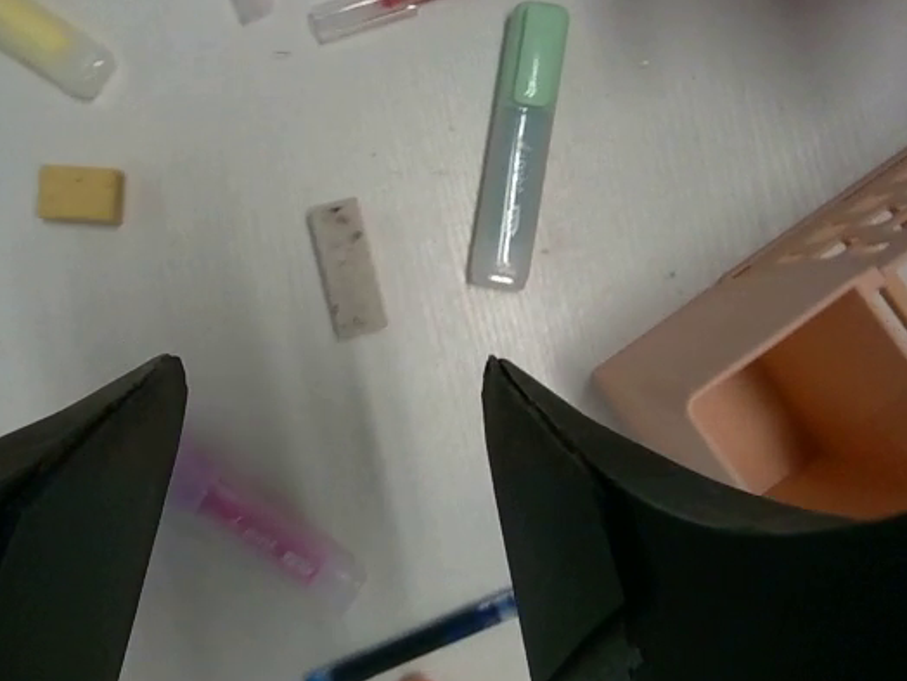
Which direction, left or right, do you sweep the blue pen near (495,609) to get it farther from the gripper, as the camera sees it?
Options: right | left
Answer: right
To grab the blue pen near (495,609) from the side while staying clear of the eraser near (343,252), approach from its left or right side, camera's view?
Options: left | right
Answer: right
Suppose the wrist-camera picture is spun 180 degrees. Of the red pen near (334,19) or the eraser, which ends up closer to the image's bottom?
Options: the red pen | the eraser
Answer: the red pen
